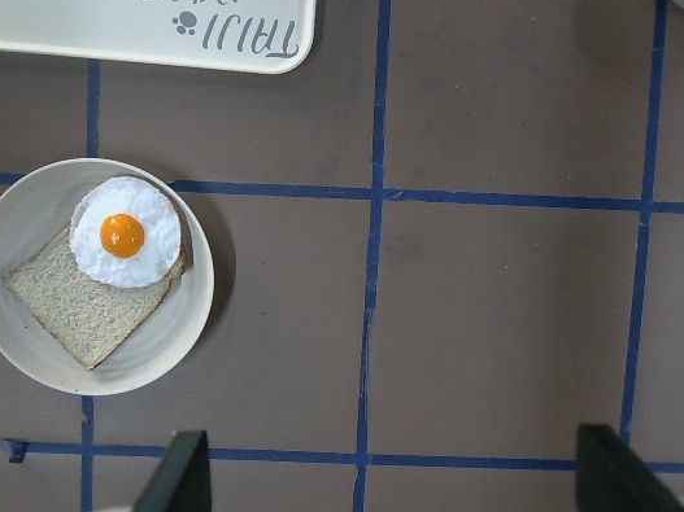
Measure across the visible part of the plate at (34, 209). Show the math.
True span ≈ 19.8 cm
Edge pixels: (92, 158), (92, 394)
Span in the image = 394 − 158 = 236 px
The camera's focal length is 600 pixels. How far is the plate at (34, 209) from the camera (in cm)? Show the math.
Distance = focal length × true span / span in the image = 600 × 19.8 / 236 = 50.3 cm
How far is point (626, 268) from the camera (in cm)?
53.3
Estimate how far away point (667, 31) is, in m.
0.517
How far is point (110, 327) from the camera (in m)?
0.510
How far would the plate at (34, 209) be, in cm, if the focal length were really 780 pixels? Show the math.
Distance = focal length × true span / span in the image = 780 × 19.8 / 236 = 65.4 cm
